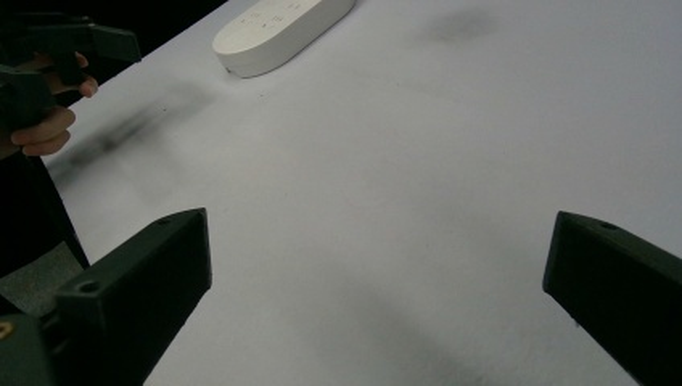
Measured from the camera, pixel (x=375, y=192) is 21.7 cm away.
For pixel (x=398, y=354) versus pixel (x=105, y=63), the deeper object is pixel (x=105, y=63).
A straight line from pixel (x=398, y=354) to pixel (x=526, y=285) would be 6.6 cm long.
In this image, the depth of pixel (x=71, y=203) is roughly 33.1 cm.
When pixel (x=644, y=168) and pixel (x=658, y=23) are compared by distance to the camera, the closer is pixel (x=644, y=168).
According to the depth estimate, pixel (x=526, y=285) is 15.6 cm from the camera.
